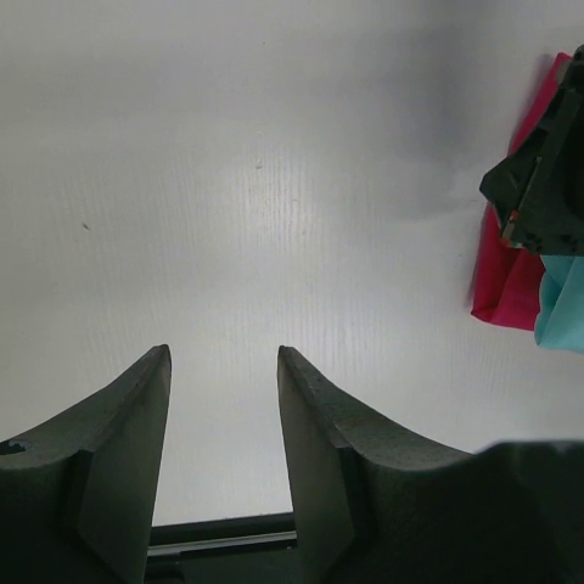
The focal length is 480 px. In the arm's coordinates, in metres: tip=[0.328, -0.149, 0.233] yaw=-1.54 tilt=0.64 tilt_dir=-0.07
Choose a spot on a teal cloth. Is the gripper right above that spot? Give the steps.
Teal cloth: at (574, 321)
Where the gripper would land: (205, 249)
Offset right in the image ≈ 0.236 m
Offset up in the image ≈ -0.036 m
Image right, in the arm's axes = (cos(yaw), sin(yaw)) = (cos(-1.54), sin(-1.54)) = (0.031, -1.000)
Image up, in the arm's axes = (-sin(yaw), cos(yaw)) = (1.000, 0.031)
Move = offset right · image right + offset up · image up = 0.236 · (0.031, -1.000) + (-0.036) · (1.000, 0.031) = (-0.029, -0.237) m
Target = tip + move = (0.328, -0.149) + (-0.029, -0.237) = (0.299, -0.386) m
Distance to move = √((-0.029)² + (-0.237)²) = 0.239 m
Lined up (within 0.02 m)? 0.239 ≥ 0.02, so no
